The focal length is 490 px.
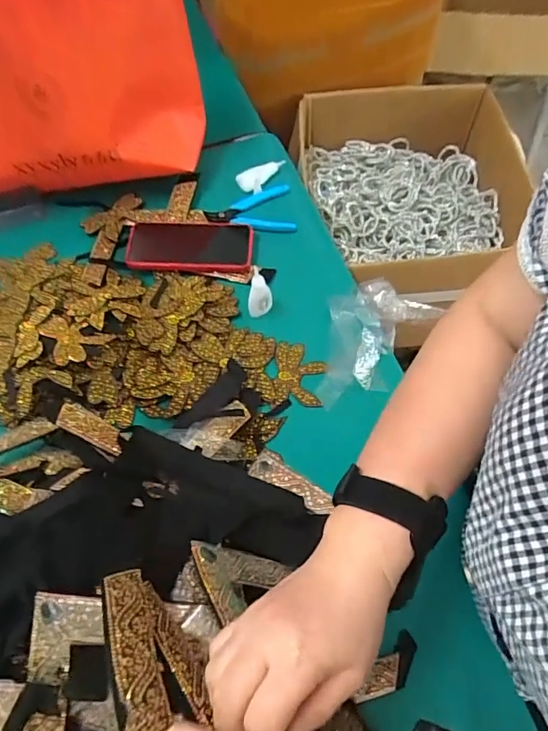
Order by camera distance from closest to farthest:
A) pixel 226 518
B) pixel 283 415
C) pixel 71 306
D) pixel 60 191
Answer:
pixel 226 518 < pixel 283 415 < pixel 71 306 < pixel 60 191

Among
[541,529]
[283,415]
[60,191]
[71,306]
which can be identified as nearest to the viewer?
[541,529]

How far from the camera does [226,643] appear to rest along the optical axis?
0.855ft

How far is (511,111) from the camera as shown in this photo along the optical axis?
3.867ft

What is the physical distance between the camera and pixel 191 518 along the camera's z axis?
38.8 cm

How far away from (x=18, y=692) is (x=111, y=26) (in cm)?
63.8

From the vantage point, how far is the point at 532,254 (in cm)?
26.5

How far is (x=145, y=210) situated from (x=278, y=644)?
618 millimetres

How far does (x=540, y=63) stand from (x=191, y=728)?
144.1 centimetres

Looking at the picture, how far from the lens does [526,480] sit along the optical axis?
0.213 m

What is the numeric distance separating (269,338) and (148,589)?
1.153ft

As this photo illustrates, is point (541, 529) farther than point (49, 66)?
No

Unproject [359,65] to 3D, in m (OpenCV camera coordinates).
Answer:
(0.164, -0.562, 0.990)

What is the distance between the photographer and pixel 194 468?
1.450ft

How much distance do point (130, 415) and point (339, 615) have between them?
384 mm

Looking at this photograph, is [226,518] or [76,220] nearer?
[226,518]

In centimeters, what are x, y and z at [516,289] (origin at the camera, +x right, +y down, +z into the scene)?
(14.7, -4.5, 29.8)

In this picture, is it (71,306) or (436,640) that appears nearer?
(436,640)

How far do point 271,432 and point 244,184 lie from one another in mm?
375

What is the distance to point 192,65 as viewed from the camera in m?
0.663

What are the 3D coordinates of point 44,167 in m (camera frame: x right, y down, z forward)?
(-0.292, -0.249, 0.665)

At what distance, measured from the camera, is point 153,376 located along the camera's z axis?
0.580m

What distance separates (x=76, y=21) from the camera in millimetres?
567
